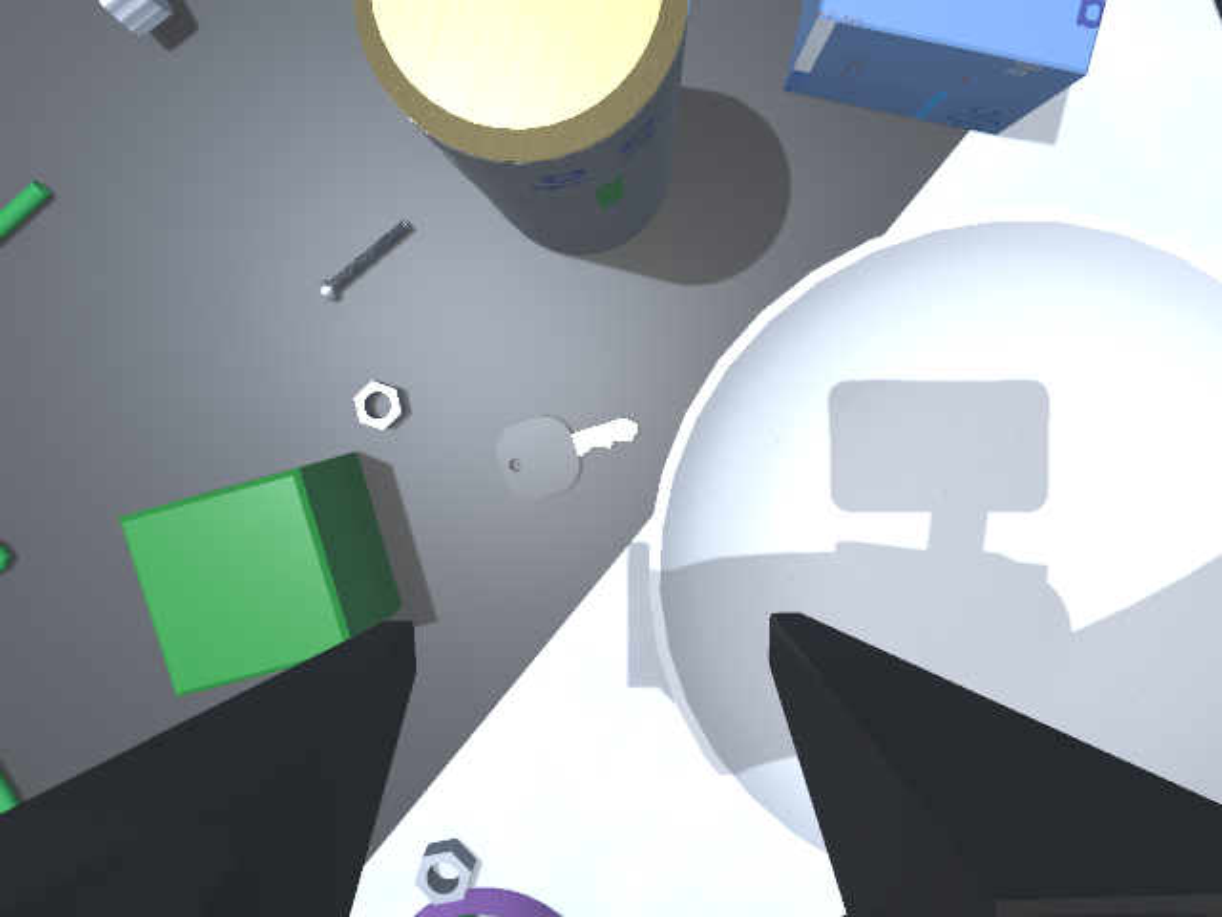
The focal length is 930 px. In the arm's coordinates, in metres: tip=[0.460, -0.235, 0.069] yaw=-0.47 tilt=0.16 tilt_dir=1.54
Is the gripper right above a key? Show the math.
Key: at (552, 453)
Going straight down, the gripper lands at: (620, 509)
Gap right in the picture ≈ -0.021 m
Gap up in the picture ≈ 0.017 m
Picture right, in the arm's axes = (cos(yaw), sin(yaw)) = (cos(-0.47), sin(-0.47)) = (0.892, -0.453)
Picture up, in the arm's axes = (-sin(yaw), cos(yaw)) = (0.453, 0.892)
Move = gap right * picture right + gap up * picture up = -0.021 * (0.892, -0.453) + 0.017 * (0.453, 0.892) = (-0.011, 0.025) m
New position = tip + move = (0.460, -0.235) + (-0.011, 0.025) = (0.449, -0.210) m
Length of the move = sqrt((-0.011)^2 + 0.025^2) = 0.027 m
Lined up (within 0.02 m)? 0.027 >= 0.02, so no
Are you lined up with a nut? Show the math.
Nut: at (367, 411)
Going straight down, the gripper lands at: (620, 509)
Gap right in the picture ≈ -0.076 m
Gap up in the picture ≈ 0.031 m
Picture right, in the arm's axes = (cos(yaw), sin(yaw)) = (cos(-0.47), sin(-0.47)) = (0.892, -0.453)
Picture up, in the arm's axes = (-sin(yaw), cos(yaw)) = (0.453, 0.892)
Move = gap right * picture right + gap up * picture up = -0.076 * (0.892, -0.453) + 0.031 * (0.453, 0.892) = (-0.054, 0.062) m
New position = tip + move = (0.460, -0.235) + (-0.054, 0.062) = (0.406, -0.173) m
Length of the move = sqrt((-0.054)^2 + 0.062^2) = 0.082 m
Lined up (within 0.02 m)? 0.082 >= 0.02, so no
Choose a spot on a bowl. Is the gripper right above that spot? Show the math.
Bowl: at (961, 493)
Going straight down, the gripper lands at: (620, 509)
Gap right in the picture ≈ 0.101 m
Gap up in the picture ≈ 0.005 m
Picture right, in the arm's axes = (cos(yaw), sin(yaw)) = (cos(-0.47), sin(-0.47)) = (0.892, -0.453)
Picture up, in the arm's axes = (-sin(yaw), cos(yaw)) = (0.453, 0.892)
Move = gap right * picture right + gap up * picture up = 0.101 * (0.892, -0.453) + 0.005 * (0.453, 0.892) = (0.092, -0.041) m
New position = tip + move = (0.460, -0.235) + (0.092, -0.041) = (0.552, -0.276) m
Length of the move = sqrt(0.092^2 + (-0.041)^2) = 0.101 m
Lined up (within 0.02 m)? 0.101 >= 0.02, so no
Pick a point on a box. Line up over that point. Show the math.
Box: at (944, 56)
Going straight down, the gripper lands at: (620, 509)
Gap right in the picture ≈ 0.078 m
Gap up in the picture ≈ 0.115 m
Picture right, in the arm's axes = (cos(yaw), sin(yaw)) = (cos(-0.47), sin(-0.47)) = (0.892, -0.453)
Picture up, in the arm's axes = (-sin(yaw), cos(yaw)) = (0.453, 0.892)
Move = gap right * picture right + gap up * picture up = 0.078 * (0.892, -0.453) + 0.115 * (0.453, 0.892) = (0.122, 0.067) m
New position = tip + move = (0.460, -0.235) + (0.122, 0.067) = (0.582, -0.168) m
Length of the move = sqrt(0.122^2 + 0.067^2) = 0.139 m
Already lined up (within 0.02 m)? 0.139 >= 0.02, so no
